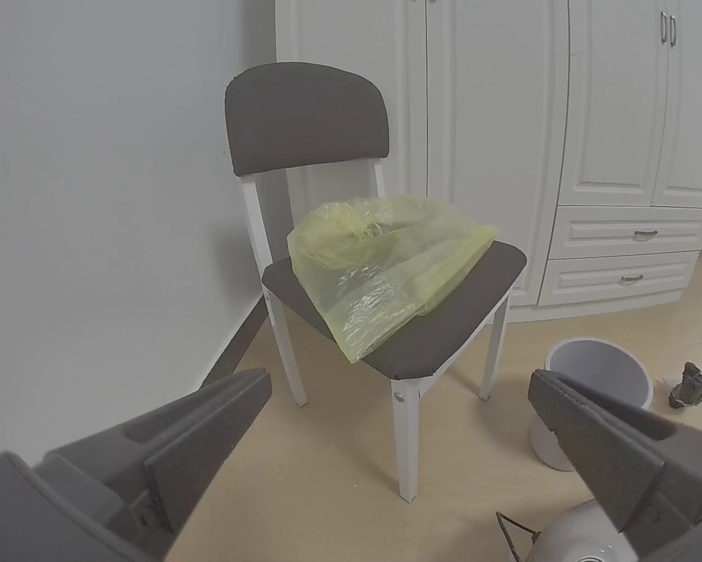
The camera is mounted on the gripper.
The z-distance from the camera to the point at column 257, row 154 is forty-six centimetres.
Measured from the camera, the farther of the point at column 479, row 399 and the point at column 140, row 293 is the point at column 479, row 399.
For the point at column 474, row 418 versus the point at column 472, row 484, the deeper object is the point at column 474, row 418.
Going straight from the point at column 479, row 399 to the point at column 347, row 224 covers fifty-seven centimetres.
The camera sees the point at column 347, row 224 at a depth of fifty-five centimetres.
The camera sees the point at column 454, row 53 at a depth of fifty-three centimetres.
